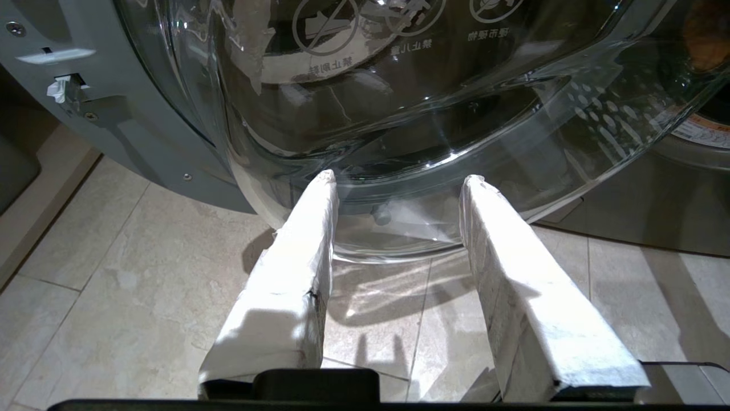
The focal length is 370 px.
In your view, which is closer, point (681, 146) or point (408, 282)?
point (681, 146)

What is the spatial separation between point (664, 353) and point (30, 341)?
1295 mm

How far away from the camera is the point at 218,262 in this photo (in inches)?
33.14

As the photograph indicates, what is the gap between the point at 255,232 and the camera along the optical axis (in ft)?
2.869

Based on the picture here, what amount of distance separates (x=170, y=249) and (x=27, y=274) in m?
0.320

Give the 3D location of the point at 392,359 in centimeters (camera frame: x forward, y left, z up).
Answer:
(74.3, -5.0, -30.0)

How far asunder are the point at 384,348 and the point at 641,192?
0.572m

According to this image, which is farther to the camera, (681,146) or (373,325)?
(373,325)

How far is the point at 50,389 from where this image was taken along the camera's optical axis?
730mm

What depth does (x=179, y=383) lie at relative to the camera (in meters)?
0.732

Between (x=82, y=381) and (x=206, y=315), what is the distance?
0.844 feet

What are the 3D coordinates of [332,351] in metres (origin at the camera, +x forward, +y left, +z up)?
(0.748, 0.069, -0.285)

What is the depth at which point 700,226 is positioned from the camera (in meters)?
0.790

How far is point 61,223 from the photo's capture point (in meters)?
0.893

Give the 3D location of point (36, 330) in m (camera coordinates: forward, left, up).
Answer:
(0.781, 0.694, -0.255)

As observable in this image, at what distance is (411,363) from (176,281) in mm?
536

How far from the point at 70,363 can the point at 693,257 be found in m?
1.379

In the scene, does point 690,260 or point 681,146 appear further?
point 690,260

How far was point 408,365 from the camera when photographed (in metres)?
0.738

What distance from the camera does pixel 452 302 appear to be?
2.603ft

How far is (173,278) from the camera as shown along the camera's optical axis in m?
0.827
